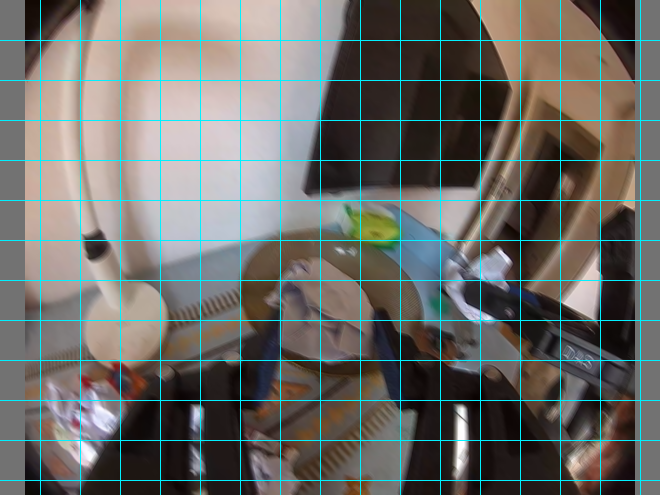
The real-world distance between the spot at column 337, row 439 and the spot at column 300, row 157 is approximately 45.4 centimetres.
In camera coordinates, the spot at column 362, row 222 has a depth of 53.7 centimetres.
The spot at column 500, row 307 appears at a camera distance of 11.0 centimetres.
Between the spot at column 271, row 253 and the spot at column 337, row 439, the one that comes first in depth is the spot at column 337, row 439.
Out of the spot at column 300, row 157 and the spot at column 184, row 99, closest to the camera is the spot at column 184, row 99.
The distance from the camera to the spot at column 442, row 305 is 45.5 centimetres.
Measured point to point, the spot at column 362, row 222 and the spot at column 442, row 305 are 26.1 centimetres apart.
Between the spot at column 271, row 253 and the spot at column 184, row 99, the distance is 27.1 centimetres.
